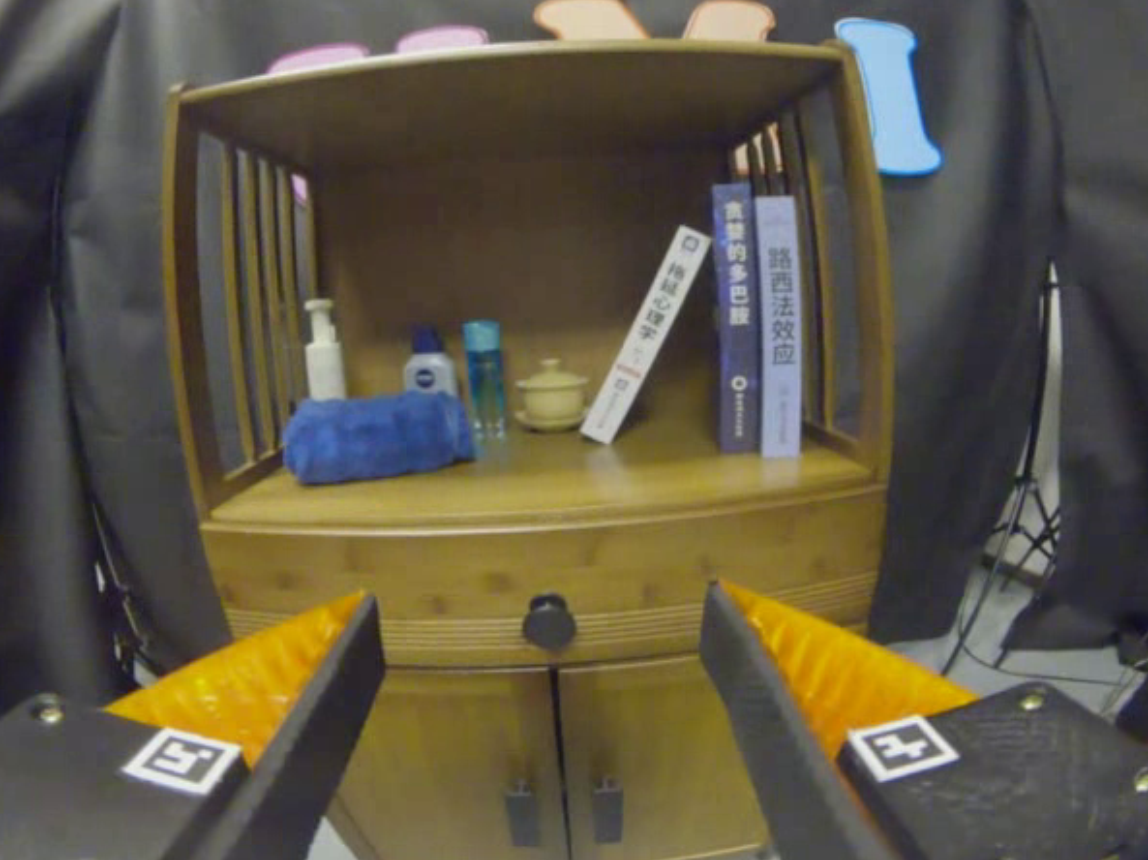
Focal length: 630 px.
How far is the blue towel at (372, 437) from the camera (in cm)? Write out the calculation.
Actual span ≈ 17.0 cm
Endpoints: (284, 445), (469, 429)
Span in the image = √((469 - 284)² + (445 - 429)²) = 186 px
Depth = focal length × actual span / span in the image = 630 × 17.0 / 186 = 57.6 cm
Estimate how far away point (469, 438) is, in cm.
58.7
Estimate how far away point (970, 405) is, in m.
0.897
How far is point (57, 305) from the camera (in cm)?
68.1
